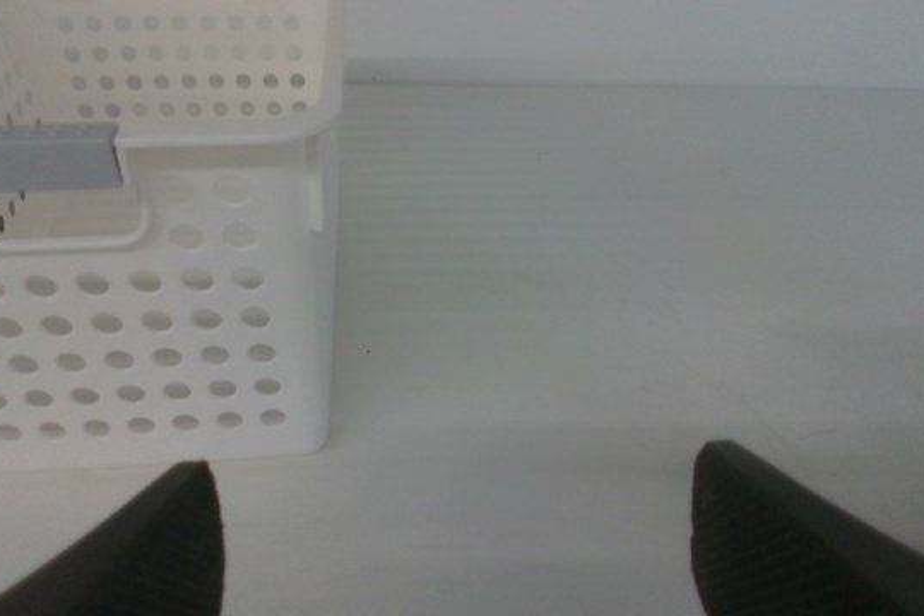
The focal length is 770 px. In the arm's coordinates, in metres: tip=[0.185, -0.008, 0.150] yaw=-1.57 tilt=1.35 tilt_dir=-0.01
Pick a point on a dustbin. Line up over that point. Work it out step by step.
Dustbin: pixel (98, 358)
Going straight down, the gripper lands: below the picture
Gap right in the picture ≈ -0.117 m
Gap up in the picture ≈ 0.125 m
Picture right, in the arm's axes = (cos(yaw), sin(yaw)) = (cos(-1.57), sin(-1.57)) = (0.001, -1.000)
Picture up, in the arm's axes = (-sin(yaw), cos(yaw)) = (1.000, 0.001)
Move = gap right × picture right + gap up × picture up = -0.117 × (0.001, -1.000) + 0.125 × (1.000, 0.001) = (0.125, 0.117) m
Goal = tip + move = (0.185, -0.008) + (0.125, 0.117) = (0.310, 0.109) m
Length of the move = √(0.125² + 0.117²) = 0.171 m
Lined up before moving (within 0.02 m)? 0.171 ≥ 0.02, so no
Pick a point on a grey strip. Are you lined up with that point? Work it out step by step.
Grey strip: pixel (4, 159)
Going straight down, the gripper lands: below the picture
Gap right in the picture ≈ -0.114 m
Gap up in the picture ≈ 0.104 m
Picture right, in the arm's axes = (cos(yaw), sin(yaw)) = (cos(-1.57), sin(-1.57)) = (0.001, -1.000)
Picture up, in the arm's axes = (-sin(yaw), cos(yaw)) = (1.000, 0.001)
Move = gap right × picture right + gap up × picture up = -0.114 × (0.001, -1.000) + 0.104 × (1.000, 0.001) = (0.104, 0.114) m
Goal = tip + move = (0.185, -0.008) + (0.104, 0.114) = (0.289, 0.106) m
Length of the move = √(0.104² + 0.114²) = 0.154 m
Lined up (within 0.02 m)? 0.154 ≥ 0.02, so no
